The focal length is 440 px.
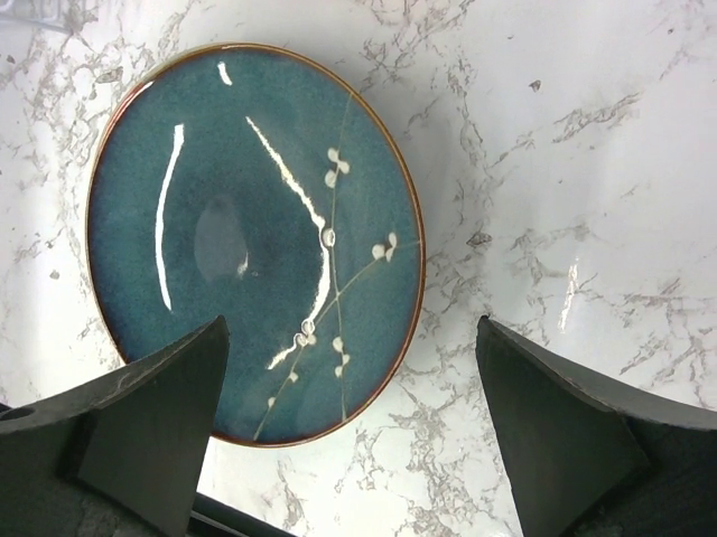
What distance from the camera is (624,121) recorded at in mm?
207

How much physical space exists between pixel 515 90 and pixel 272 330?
0.185 metres

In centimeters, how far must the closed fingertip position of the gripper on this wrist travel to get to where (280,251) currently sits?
11.2

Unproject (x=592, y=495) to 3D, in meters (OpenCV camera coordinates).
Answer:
(0.042, 0.040, 0.077)

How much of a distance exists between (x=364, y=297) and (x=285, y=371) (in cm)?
6.8

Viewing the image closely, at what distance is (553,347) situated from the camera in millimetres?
231

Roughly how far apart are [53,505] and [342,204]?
7.03 inches

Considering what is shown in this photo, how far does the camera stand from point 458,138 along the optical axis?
234mm

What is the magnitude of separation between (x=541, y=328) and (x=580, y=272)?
3.5 centimetres

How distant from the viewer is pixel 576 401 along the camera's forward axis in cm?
8.2

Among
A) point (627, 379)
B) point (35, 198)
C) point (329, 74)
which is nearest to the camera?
point (329, 74)

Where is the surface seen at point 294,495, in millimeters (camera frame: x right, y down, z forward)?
(-43, 158, 304)

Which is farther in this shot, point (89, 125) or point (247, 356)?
point (89, 125)

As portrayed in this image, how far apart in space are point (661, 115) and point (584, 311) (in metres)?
0.099

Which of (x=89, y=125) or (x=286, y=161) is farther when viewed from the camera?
(x=89, y=125)

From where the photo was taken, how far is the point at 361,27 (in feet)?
0.803

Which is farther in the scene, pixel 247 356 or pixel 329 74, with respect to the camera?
pixel 247 356

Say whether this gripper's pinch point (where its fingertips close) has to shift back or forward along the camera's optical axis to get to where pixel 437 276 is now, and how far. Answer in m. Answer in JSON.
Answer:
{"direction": "forward", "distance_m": 0.099}

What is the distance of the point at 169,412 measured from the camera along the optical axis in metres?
0.103

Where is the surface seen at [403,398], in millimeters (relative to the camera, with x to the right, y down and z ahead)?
(29, 78, 265)

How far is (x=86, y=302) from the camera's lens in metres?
0.350

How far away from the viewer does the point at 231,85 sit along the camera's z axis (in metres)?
0.228

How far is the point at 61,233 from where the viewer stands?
35.0 centimetres

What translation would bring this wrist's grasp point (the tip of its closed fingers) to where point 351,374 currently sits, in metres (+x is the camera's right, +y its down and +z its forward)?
(-0.001, 0.033, 0.075)

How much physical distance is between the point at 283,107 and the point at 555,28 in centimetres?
13.9

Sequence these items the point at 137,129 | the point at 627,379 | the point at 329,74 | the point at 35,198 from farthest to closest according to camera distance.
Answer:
the point at 35,198, the point at 137,129, the point at 627,379, the point at 329,74

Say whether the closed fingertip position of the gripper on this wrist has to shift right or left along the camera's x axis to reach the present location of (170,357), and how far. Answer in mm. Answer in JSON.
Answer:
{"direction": "left", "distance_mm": 44}
